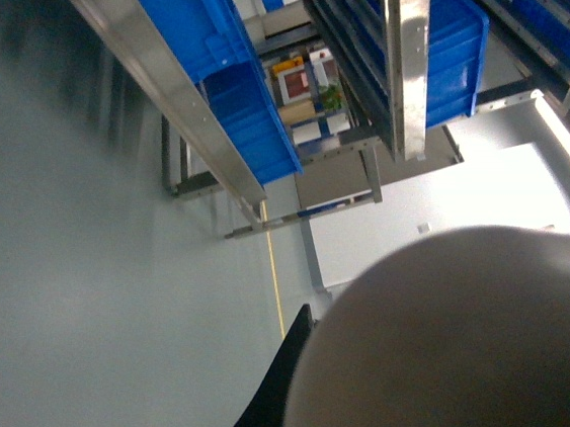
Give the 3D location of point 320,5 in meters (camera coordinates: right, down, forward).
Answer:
(0.145, -0.849, 1.667)

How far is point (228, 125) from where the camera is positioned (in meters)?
1.11

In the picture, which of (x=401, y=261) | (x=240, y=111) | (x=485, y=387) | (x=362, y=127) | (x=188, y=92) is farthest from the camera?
(x=362, y=127)

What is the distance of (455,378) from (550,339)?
1.7 cm

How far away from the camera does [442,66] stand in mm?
998

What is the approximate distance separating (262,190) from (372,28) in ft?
1.88

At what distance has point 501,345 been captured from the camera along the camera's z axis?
6.5 cm

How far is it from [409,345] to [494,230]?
0.03 m

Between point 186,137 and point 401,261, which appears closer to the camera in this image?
point 401,261

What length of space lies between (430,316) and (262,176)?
1.25 metres

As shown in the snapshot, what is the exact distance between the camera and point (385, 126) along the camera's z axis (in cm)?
127.0

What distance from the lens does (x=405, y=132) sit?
1154 millimetres

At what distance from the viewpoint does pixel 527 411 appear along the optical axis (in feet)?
0.19

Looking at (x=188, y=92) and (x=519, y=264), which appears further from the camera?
(x=188, y=92)

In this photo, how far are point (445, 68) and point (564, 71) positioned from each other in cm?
44.8

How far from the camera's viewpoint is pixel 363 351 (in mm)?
75

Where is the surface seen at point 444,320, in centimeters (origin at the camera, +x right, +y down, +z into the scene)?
(2.9, 1.9, 7.2)

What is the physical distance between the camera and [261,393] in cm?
9.0

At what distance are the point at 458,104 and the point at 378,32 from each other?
30.4 centimetres

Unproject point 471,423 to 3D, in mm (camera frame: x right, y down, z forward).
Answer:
(28, 32, 60)

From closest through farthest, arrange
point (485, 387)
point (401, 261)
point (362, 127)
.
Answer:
point (485, 387)
point (401, 261)
point (362, 127)

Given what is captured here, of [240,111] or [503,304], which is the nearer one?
[503,304]

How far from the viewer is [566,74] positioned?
1.15 meters
